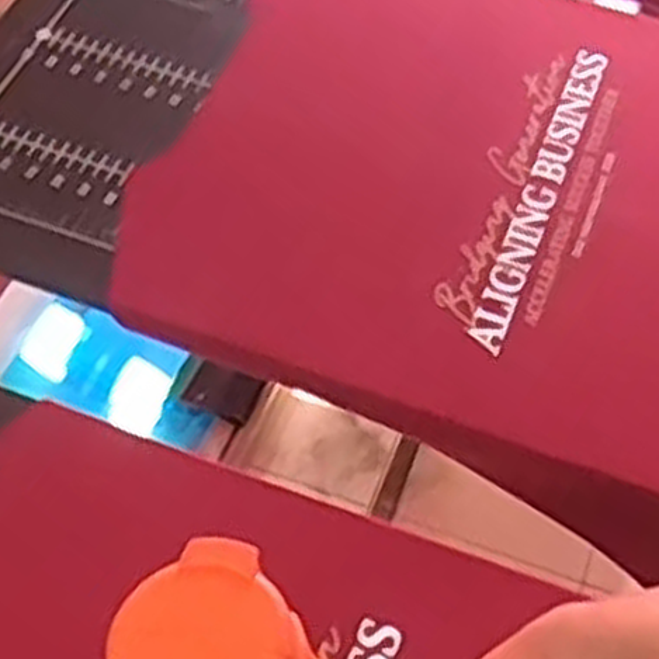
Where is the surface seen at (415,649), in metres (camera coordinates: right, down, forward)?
(0.046, 0.172, 0.600)

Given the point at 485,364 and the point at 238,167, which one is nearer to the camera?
the point at 485,364

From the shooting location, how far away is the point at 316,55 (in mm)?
850

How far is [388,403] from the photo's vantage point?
0.690m

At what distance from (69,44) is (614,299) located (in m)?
0.454

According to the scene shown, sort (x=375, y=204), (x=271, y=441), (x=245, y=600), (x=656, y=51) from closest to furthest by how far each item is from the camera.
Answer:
(x=245, y=600)
(x=375, y=204)
(x=656, y=51)
(x=271, y=441)

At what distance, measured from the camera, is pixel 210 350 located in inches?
28.63

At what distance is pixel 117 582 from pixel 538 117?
45.2 cm

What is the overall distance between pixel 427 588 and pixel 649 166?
1.186 ft

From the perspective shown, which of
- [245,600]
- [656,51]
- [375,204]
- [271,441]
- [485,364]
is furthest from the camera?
[271,441]

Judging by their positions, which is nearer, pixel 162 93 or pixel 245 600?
pixel 245 600

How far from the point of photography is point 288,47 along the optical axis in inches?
33.45

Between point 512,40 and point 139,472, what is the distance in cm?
45.9

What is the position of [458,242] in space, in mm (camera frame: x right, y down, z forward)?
(89, -60, 756)

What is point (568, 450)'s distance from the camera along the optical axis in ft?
2.186

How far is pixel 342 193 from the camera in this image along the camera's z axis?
30.62 inches

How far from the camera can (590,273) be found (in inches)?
29.17

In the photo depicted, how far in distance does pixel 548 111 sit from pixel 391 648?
41.8 centimetres

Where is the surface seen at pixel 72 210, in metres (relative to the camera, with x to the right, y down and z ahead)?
(-0.175, -0.082, 0.760)

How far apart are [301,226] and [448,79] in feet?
0.605

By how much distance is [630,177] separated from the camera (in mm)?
785

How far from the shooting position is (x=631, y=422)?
2.234 ft

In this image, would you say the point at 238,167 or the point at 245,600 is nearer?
the point at 245,600
